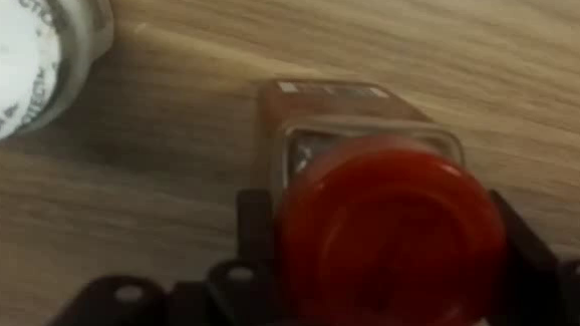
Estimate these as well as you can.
<question>Which one is closer to the lens, pixel (221, 244) or pixel (377, 291), in this image? Answer in a sentence.</question>
<answer>Pixel (377, 291) is closest.</answer>
<question>Depth estimate for the red lid located at (393, 251), please. A rough figure will do. Tell me briefly.</question>
<answer>Depth: 142 millimetres.</answer>
<question>What is the distance between the camera and pixel (391, 57)? A rough figure will do. Tell me briefly.</question>
<answer>Estimated at 241 millimetres.</answer>
<question>Depth check: is pixel (421, 258) in front of pixel (47, 274) from the camera's point of view? (yes/no)</question>
<answer>Yes.</answer>
<question>Estimate the true distance between the red lid located at (393, 251) and pixel (47, 274). A rough figure will do. Tell me briefly.</question>
<answer>Around 146 millimetres.</answer>
<question>Depth reading at pixel (537, 94)? A rough figure will do. Tell me briefly.</question>
<answer>Looks like 251 millimetres.</answer>
<question>Determine the distance from pixel (537, 94) to pixel (421, 258). A rough figure will do. Answer in a sentence.</question>
<answer>They're about 129 millimetres apart.</answer>
